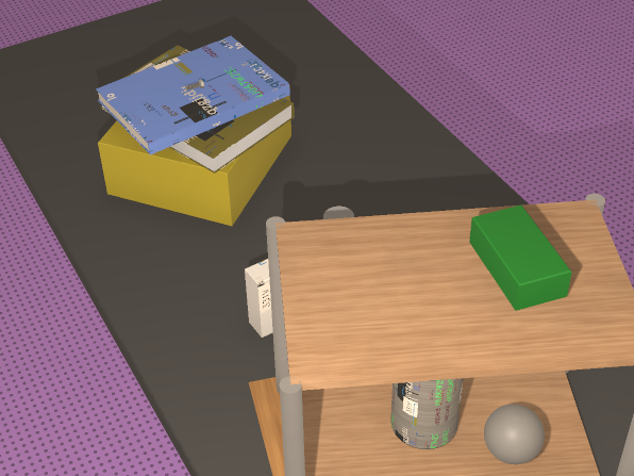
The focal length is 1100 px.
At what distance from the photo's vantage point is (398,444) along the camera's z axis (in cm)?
108.8

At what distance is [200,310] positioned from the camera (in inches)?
48.62

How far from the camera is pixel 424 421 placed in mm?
1048

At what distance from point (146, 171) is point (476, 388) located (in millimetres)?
478

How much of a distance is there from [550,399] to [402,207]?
33.3 centimetres

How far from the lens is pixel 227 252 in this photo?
1303mm

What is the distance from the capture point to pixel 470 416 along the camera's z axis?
111.2 cm

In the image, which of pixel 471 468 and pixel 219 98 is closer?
pixel 471 468

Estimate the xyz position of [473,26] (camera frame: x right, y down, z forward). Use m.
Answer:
(0.396, -0.534, 2.791)

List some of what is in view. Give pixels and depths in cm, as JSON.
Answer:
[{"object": "ball", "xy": [514, 433], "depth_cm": 103.3}, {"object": "book", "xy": [198, 110], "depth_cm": 130.4}, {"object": "block", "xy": [519, 257], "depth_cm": 91.0}]

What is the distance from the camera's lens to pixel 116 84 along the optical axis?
1346 millimetres

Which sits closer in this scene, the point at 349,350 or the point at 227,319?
the point at 349,350

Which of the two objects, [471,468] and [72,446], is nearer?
[471,468]

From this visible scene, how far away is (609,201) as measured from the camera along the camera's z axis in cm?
229.3

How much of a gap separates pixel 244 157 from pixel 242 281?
156 mm

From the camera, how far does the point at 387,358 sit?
87.4 cm

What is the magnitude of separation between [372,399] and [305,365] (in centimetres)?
27.6

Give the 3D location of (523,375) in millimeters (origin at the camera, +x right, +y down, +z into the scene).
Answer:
(214, 142, 1150)
